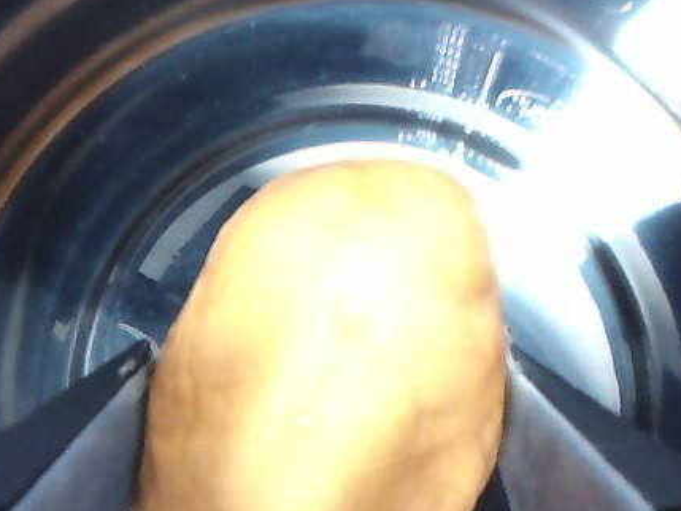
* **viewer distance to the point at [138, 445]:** 4.5 in
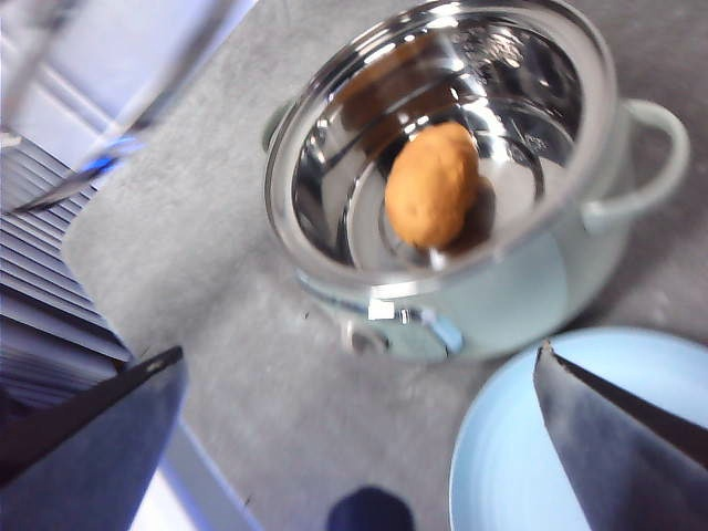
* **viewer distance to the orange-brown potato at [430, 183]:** 13.5 in
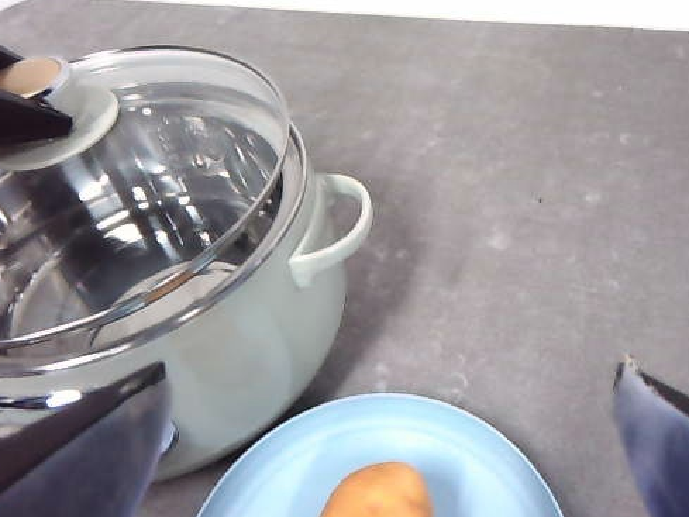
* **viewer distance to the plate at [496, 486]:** 13.8 in
